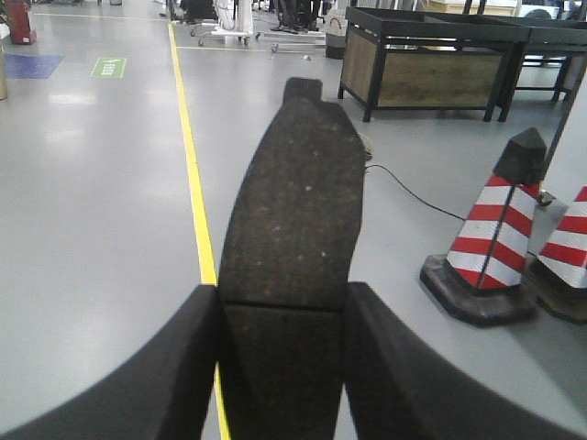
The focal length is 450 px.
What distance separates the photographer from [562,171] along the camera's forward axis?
7.439ft

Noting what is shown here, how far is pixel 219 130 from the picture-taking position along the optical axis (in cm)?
297.7

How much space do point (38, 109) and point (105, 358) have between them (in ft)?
7.813

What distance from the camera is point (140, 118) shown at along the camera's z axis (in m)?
3.067

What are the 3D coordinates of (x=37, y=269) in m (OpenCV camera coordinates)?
(-0.898, 0.253, 1.658)

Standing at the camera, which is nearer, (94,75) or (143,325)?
(143,325)

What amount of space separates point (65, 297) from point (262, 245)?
64.33 inches

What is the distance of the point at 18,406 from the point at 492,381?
1337 mm

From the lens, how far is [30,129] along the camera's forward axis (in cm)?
279.1

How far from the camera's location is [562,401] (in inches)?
52.16

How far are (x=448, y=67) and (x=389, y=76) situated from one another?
490 mm

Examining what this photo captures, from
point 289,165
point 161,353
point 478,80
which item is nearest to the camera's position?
point 161,353

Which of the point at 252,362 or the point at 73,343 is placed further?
the point at 73,343

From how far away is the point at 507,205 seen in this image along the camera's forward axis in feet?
4.920

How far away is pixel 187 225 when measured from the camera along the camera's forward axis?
6.499 feet

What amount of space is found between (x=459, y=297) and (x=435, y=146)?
1.695m

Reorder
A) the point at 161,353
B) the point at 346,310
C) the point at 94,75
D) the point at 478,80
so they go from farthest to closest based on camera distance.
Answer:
the point at 94,75
the point at 478,80
the point at 346,310
the point at 161,353

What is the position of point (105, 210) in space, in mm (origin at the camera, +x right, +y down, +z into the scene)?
(-799, 43, 2043)

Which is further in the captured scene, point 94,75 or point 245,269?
point 94,75

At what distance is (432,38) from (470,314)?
234.2 cm

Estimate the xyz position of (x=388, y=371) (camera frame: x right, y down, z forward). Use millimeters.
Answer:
(19, 31, 83)

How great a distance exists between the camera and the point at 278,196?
0.167 meters

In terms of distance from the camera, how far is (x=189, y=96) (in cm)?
356.6
